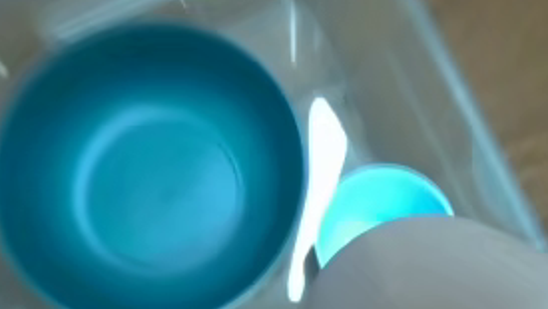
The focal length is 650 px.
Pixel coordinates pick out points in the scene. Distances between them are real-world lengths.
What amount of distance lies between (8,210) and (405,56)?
226 mm

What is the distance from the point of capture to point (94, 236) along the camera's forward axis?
1.281 feet

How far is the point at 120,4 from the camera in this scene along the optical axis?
372 millimetres

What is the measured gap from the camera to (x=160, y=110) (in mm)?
413

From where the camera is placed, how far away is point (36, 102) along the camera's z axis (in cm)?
36.2

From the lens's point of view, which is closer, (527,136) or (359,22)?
(359,22)

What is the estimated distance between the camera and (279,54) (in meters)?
0.462

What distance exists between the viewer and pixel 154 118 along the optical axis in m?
0.414

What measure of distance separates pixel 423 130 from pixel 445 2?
152 millimetres

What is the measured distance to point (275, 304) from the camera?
41.7cm

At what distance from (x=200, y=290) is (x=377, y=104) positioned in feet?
0.536

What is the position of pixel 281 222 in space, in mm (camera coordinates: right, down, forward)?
(5, 39, 361)

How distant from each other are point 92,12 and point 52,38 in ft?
0.089

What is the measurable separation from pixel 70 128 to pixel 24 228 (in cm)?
6.8

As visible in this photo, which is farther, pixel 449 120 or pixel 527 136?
pixel 527 136

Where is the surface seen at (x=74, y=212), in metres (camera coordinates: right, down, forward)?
(-0.120, 0.035, 0.390)

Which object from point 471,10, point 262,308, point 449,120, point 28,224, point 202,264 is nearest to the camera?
point 449,120

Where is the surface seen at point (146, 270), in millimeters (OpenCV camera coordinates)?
(-77, 70, 388)

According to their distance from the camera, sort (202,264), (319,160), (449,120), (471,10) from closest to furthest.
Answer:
1. (449,120)
2. (202,264)
3. (319,160)
4. (471,10)

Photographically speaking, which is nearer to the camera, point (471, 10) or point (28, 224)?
point (28, 224)

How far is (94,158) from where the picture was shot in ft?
1.325

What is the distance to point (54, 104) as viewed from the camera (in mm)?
373

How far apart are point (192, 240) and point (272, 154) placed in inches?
2.86
